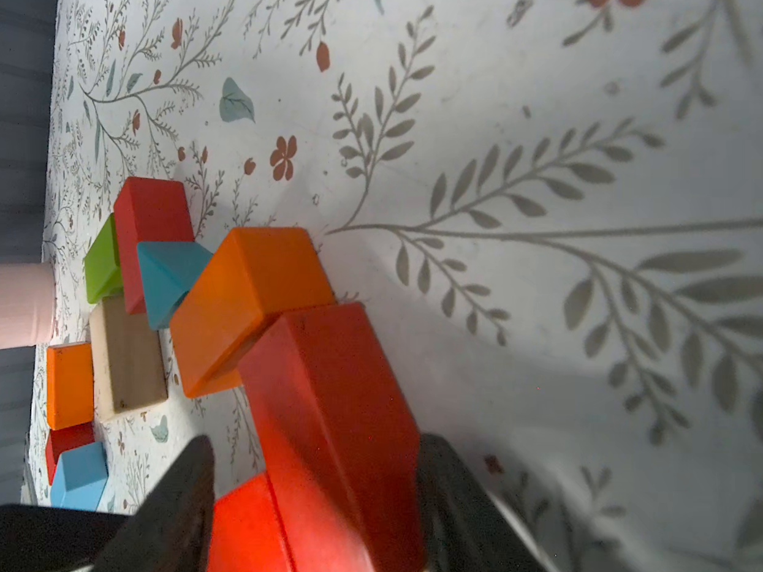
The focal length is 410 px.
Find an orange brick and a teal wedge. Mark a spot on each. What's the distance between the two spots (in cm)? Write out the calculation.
Orange brick: at (249, 305), depth ≈ 11.6 cm
Teal wedge: at (169, 278), depth ≈ 16.4 cm
Gap across the image ≈ 4.0 cm
Depth gap = 16.4 - 11.6 = 4.8 cm
Distance = sqrt(gap across the image^2 + depth gap^2) = sqrt(4.0^2 + 4.8^2) = 6.2 cm
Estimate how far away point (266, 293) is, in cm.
11.7
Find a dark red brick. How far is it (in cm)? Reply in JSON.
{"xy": [323, 406], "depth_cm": 9.7}
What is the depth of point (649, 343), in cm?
7.3
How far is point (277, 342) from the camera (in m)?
0.108
